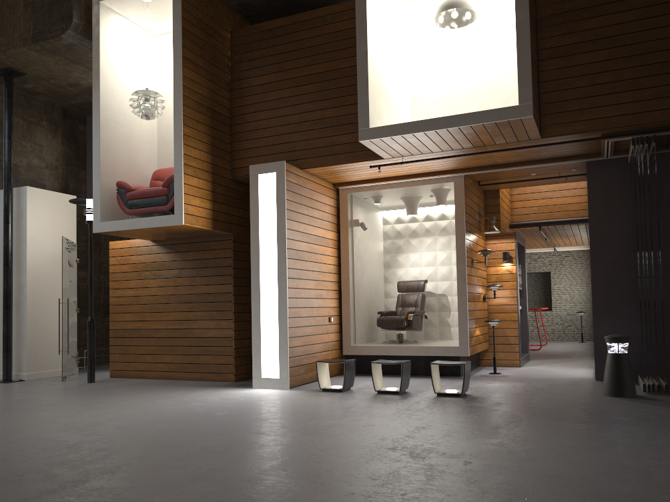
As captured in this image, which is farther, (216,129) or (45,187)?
(45,187)

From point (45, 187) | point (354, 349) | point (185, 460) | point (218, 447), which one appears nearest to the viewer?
point (185, 460)

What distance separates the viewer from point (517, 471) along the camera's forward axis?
12.1 feet

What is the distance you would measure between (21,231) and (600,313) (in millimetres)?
9105

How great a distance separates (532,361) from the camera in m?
10.9

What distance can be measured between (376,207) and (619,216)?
4.17 m

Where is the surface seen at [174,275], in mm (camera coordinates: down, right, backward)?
(391, -2529, -9311)

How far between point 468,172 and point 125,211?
4.98 metres

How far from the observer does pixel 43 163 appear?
11.1 m

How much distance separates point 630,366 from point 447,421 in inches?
104

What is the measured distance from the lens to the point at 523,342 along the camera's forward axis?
11.1 metres

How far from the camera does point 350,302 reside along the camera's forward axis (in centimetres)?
941

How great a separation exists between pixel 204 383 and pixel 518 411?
4.78 meters

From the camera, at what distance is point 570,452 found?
13.6ft

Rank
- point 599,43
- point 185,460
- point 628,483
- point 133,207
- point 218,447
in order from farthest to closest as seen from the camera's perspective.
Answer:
point 133,207
point 599,43
point 218,447
point 185,460
point 628,483

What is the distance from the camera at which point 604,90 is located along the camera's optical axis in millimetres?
6969

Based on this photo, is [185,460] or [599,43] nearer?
[185,460]

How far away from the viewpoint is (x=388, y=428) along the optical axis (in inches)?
201

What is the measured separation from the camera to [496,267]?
33.5ft

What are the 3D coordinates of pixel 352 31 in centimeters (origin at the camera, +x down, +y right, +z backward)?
(-305, 24, -838)

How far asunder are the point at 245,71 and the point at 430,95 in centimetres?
278

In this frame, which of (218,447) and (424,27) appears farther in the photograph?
(424,27)

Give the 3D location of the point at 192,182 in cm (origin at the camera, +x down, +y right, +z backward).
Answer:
(-93, -194, -812)
